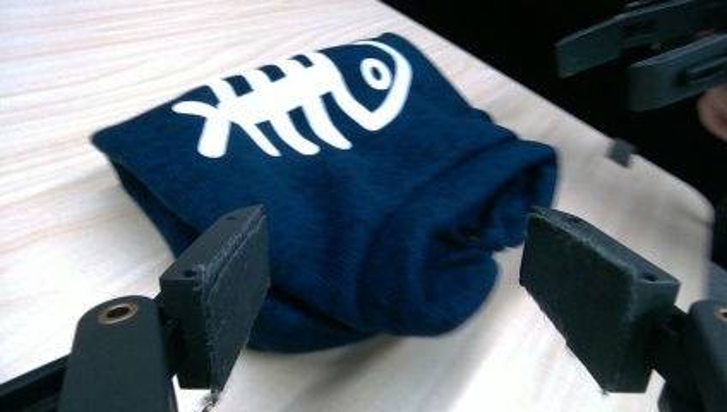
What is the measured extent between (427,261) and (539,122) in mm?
270

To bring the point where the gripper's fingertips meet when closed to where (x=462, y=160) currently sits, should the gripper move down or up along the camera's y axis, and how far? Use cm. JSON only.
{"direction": "up", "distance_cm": 3.1}

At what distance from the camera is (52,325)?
136mm

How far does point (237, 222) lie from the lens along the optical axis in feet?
0.280

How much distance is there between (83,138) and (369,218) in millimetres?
166

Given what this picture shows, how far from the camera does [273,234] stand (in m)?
0.135

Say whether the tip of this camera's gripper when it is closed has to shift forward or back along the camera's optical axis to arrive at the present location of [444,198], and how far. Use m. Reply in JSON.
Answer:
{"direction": "forward", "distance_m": 0.046}

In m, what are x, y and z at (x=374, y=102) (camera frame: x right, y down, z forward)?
(0.006, -0.060, 0.214)

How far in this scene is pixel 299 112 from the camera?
0.193 meters

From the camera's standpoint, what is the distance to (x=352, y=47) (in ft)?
0.738

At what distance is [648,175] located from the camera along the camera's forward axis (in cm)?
33.0

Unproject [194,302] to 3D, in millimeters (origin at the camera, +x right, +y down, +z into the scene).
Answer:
(-29, 17, 64)

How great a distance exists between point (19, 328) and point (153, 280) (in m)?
0.044

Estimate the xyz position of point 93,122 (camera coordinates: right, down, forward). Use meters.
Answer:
(-0.151, -0.047, 0.206)

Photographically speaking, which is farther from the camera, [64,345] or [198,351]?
[64,345]

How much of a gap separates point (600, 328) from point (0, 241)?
21.0cm

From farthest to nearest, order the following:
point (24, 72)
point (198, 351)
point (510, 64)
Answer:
1. point (510, 64)
2. point (24, 72)
3. point (198, 351)

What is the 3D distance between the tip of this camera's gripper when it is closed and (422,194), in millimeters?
53

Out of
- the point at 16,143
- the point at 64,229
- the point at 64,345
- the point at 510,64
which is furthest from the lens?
the point at 510,64

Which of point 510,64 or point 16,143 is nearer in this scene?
point 16,143

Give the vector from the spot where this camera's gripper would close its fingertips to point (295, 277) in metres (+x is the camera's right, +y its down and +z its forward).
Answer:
(-0.033, 0.017, 0.016)

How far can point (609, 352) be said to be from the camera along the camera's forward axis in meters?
0.071

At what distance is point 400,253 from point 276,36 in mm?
273

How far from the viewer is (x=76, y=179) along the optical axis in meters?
0.179

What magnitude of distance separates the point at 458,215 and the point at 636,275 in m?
0.090

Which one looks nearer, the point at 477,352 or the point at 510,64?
the point at 477,352

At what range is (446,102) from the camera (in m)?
0.243
